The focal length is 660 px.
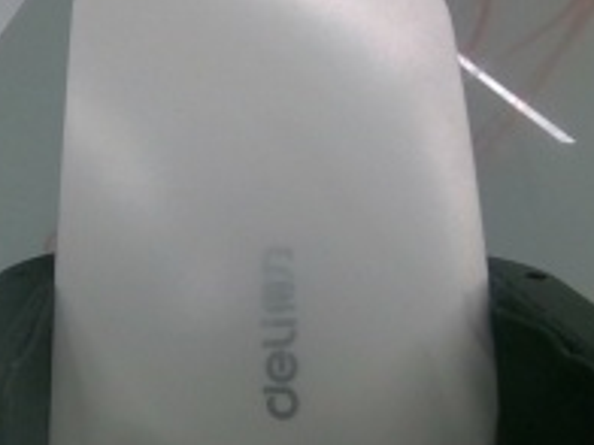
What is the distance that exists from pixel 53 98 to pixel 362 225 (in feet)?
0.500

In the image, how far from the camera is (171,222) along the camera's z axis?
8.4cm

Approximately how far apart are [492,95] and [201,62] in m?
0.095

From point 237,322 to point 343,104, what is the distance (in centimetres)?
3.3

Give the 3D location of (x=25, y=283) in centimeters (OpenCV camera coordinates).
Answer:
(-3.6, 0.8, 8.4)

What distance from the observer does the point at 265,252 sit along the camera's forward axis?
0.085 metres

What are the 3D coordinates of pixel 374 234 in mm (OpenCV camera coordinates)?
(10, 2, 88)

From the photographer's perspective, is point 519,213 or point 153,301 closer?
point 153,301

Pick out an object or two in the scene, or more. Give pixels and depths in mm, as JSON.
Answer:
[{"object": "eraser", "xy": [271, 273], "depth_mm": 84}]

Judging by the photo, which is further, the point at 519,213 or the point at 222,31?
the point at 519,213

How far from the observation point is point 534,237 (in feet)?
0.519

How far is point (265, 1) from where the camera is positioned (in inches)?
3.75

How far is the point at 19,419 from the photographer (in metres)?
0.068

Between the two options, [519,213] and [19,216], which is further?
[19,216]

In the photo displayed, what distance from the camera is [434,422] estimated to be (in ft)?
0.273

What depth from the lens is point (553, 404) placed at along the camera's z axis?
0.255 ft

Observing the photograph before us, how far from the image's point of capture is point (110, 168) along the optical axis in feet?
0.279
